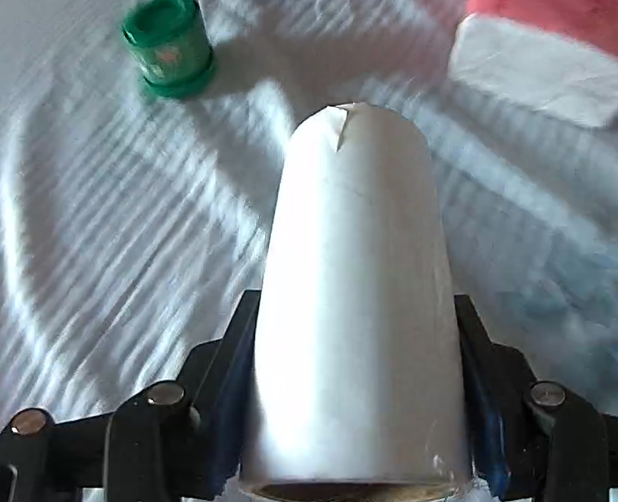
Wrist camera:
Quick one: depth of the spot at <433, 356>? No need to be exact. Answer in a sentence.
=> In this image, the depth of the spot at <433, 356> is roughly 8 cm.
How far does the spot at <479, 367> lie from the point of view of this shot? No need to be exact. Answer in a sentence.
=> The spot at <479, 367> is at a depth of 9 cm.
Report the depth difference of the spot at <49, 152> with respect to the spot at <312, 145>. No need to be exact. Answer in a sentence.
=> Taking the spot at <312, 145> as the reference, the spot at <49, 152> is farther away by 11 cm.
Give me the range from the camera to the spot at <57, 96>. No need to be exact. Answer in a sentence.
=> The distance from the camera to the spot at <57, 96> is 24 cm.
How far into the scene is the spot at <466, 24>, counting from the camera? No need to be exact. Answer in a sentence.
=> The estimated depth of the spot at <466, 24> from the camera is 18 cm.
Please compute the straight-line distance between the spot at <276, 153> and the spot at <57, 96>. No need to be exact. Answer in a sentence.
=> The spot at <57, 96> lies at a distance from the spot at <276, 153> of about 15 cm.
